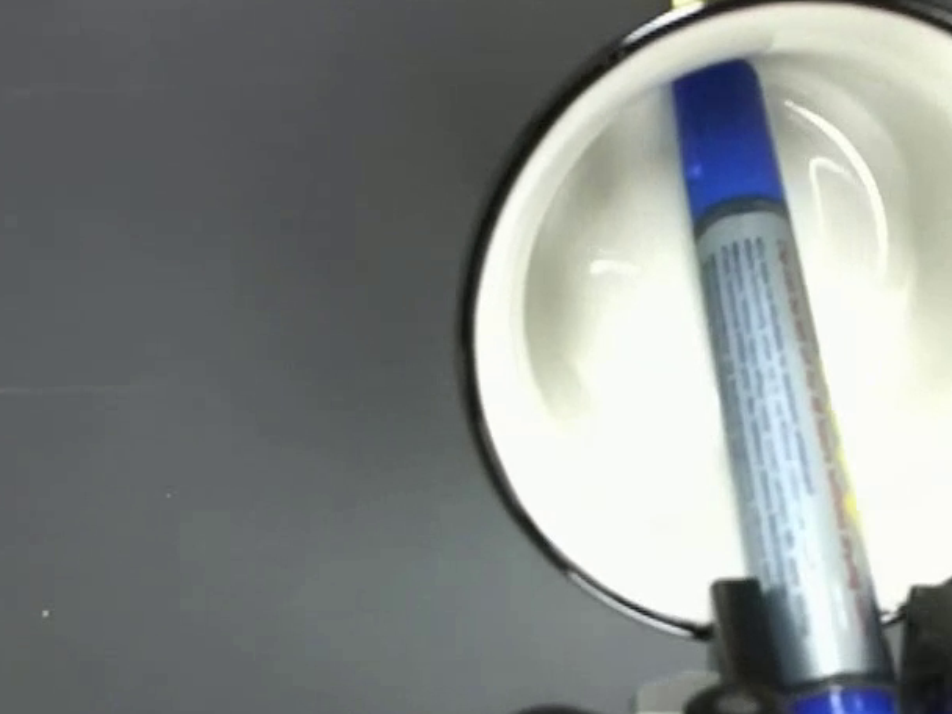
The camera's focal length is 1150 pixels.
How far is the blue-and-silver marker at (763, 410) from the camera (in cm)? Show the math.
Real span ~ 1.7 cm
Edge pixels: (723, 420), (827, 396)
Span in the image = sqrt((827 - 723)**2 + (420 - 396)**2) = 107 px
Distance from the camera = focal length * real span / span in the image = 1150 * 1.7 / 107 = 18.3 cm
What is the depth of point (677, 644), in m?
0.287
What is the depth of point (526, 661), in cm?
28.6
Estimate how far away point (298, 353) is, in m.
0.255
